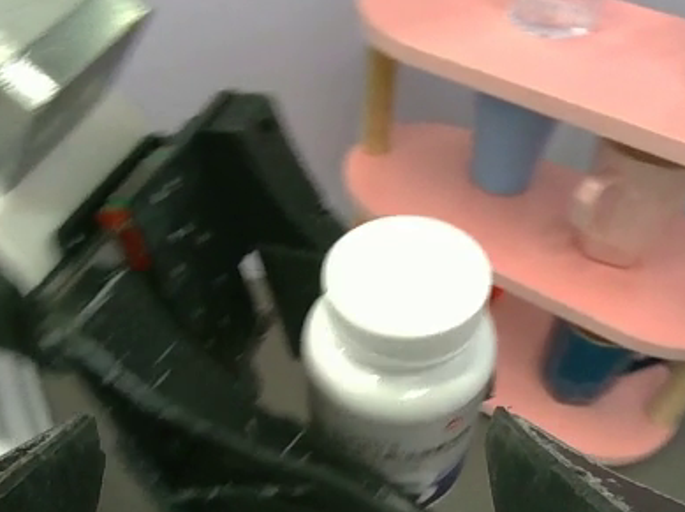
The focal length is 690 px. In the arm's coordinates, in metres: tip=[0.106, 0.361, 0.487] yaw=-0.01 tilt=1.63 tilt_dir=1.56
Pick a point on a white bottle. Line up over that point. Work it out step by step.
White bottle: at (397, 336)
Where the gripper would land: below the picture
Gap right in the picture ≈ 0.022 m
Gap up in the picture ≈ 0.017 m
Picture right, in the arm's axes = (cos(yaw), sin(yaw)) = (cos(-0.01), sin(-0.01)) = (1.000, -0.010)
Picture up, in the arm's axes = (-sin(yaw), cos(yaw)) = (0.010, 1.000)
Move = gap right * picture right + gap up * picture up = 0.022 * (1.000, -0.010) + 0.017 * (0.010, 1.000) = (0.022, 0.017) m
New position = tip + move = (0.106, 0.361) + (0.022, 0.017) = (0.128, 0.378) m
Length of the move = sqrt(0.022^2 + 0.017^2) = 0.028 m
Lined up before the move (within 0.02 m)? 0.028 >= 0.02, so no
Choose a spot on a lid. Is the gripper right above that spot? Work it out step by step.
Lid: at (405, 278)
Where the gripper would land: below the picture
Gap right in the picture ≈ 0.025 m
Gap up in the picture ≈ 0.033 m
Picture right, in the arm's axes = (cos(yaw), sin(yaw)) = (cos(-0.01), sin(-0.01)) = (1.000, -0.010)
Picture up, in the arm's axes = (-sin(yaw), cos(yaw)) = (0.010, 1.000)
Move = gap right * picture right + gap up * picture up = 0.025 * (1.000, -0.010) + 0.033 * (0.010, 1.000) = (0.025, 0.033) m
New position = tip + move = (0.106, 0.361) + (0.025, 0.033) = (0.131, 0.394) m
Length of the move = sqrt(0.025^2 + 0.033^2) = 0.041 m
Lined up (within 0.02 m)? 0.041 >= 0.02, so no
